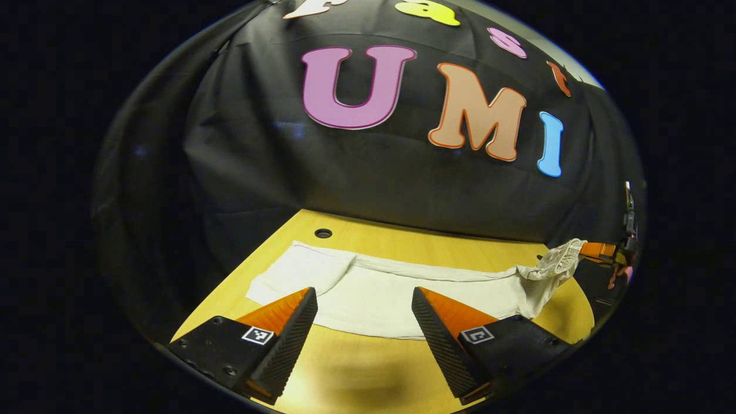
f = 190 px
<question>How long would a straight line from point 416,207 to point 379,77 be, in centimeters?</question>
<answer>Around 44.5 centimeters</answer>
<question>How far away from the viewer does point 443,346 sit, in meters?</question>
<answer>Around 0.071 meters</answer>
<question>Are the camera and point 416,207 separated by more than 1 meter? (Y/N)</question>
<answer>N</answer>
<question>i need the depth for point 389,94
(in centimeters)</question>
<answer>Around 39.8 centimeters</answer>
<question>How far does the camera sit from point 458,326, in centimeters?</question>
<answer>Around 8.1 centimeters</answer>
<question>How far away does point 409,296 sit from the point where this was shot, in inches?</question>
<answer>Around 13.8 inches</answer>
